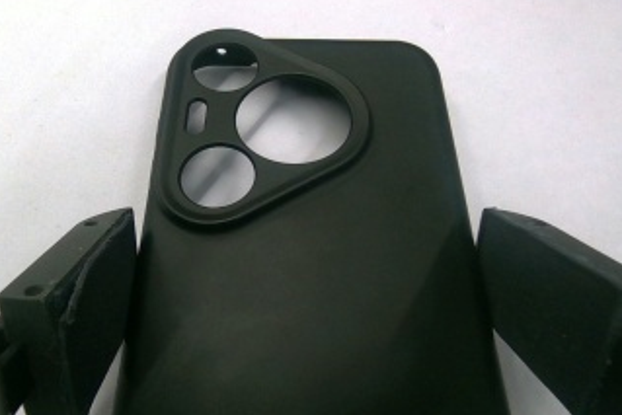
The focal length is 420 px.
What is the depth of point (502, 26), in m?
0.141
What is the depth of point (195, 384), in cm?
7.5
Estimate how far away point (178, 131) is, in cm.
9.8
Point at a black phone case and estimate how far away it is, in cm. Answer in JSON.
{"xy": [311, 355], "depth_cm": 7.7}
